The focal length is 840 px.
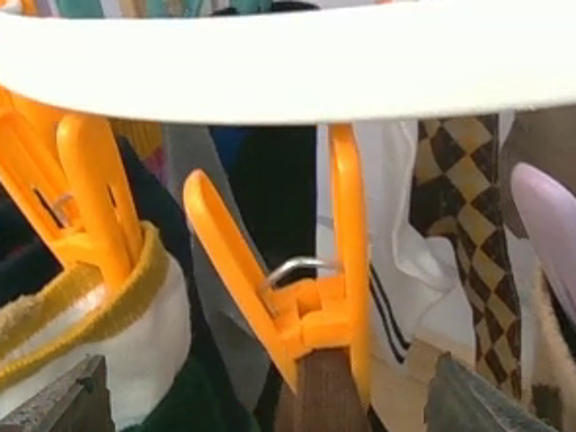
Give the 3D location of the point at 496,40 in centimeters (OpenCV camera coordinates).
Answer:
(3.0, -2.5, 12.5)

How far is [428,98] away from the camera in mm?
130

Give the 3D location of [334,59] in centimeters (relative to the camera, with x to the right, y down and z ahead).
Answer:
(0.7, -2.4, 13.1)

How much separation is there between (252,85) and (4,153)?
0.253 ft

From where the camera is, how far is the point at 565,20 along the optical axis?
0.402 ft

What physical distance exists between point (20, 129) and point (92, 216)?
2.4 centimetres

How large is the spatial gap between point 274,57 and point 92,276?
0.09 m

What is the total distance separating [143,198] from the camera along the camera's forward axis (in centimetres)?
21.0

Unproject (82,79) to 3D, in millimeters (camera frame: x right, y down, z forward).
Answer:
(-38, -25, 157)

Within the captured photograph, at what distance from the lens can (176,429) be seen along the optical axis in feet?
0.75

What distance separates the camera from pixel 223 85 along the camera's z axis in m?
0.14

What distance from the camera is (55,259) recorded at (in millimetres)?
208

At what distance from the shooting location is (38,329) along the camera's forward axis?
0.620ft

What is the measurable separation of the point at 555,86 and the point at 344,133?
34 mm

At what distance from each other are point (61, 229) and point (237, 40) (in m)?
0.08

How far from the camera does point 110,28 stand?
149 mm

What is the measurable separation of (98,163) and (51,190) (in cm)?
1.7

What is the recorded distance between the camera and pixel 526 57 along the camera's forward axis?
0.12m
